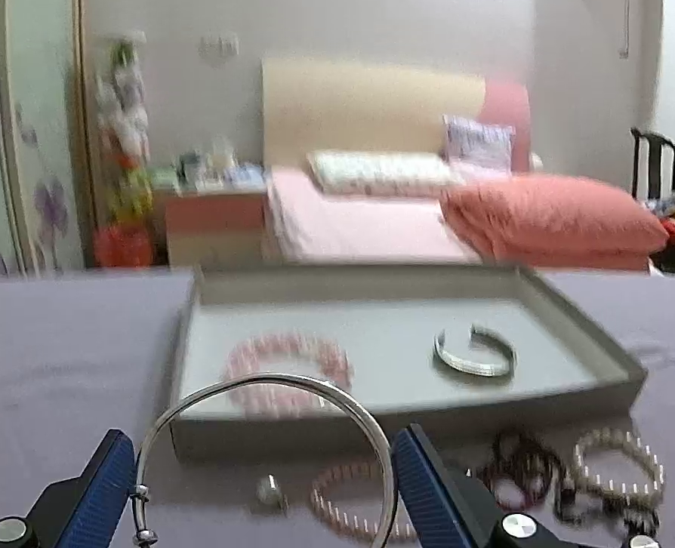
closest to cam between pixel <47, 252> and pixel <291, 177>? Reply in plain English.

Going with pixel <47, 252>.

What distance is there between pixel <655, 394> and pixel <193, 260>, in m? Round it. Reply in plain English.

Close to 2.0m.

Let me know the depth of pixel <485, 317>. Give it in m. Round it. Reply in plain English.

Close to 0.4m.

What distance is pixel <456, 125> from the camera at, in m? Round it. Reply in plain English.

Roughly 2.3m from the viewpoint.

